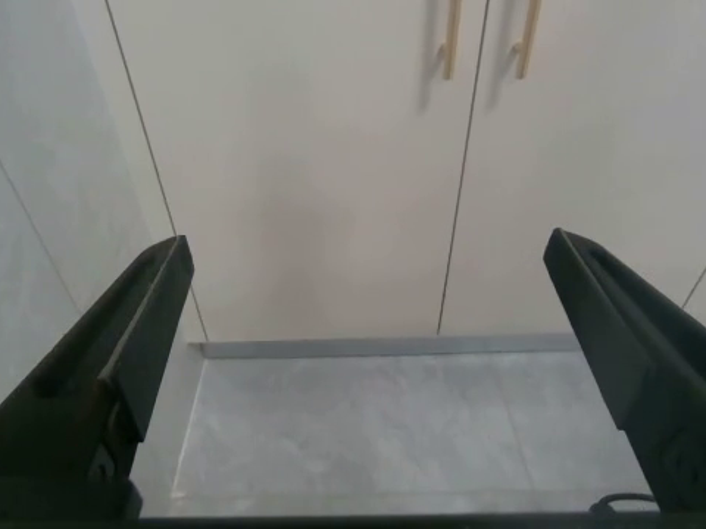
Calculate the distance from the spot at pixel (178,141) to the double cabinet doors @ (484,162). Tell me briefly. Roughly 40.5 cm in a straight line.
Calculate the distance from the spot at pixel (486,110) to the spot at pixel (356,268). Tell me briefly. Roughly 29.8 cm in a straight line.
Calculate the distance from the spot at pixel (461,43) to the spot at pixel (618,247). Tell me briefly. Roughly 42.8 cm in a straight line.
Calculate the distance from the spot at pixel (603,290) to the spot at pixel (243,184). Tell me briefly. Roughly 59.2 cm in a straight line.
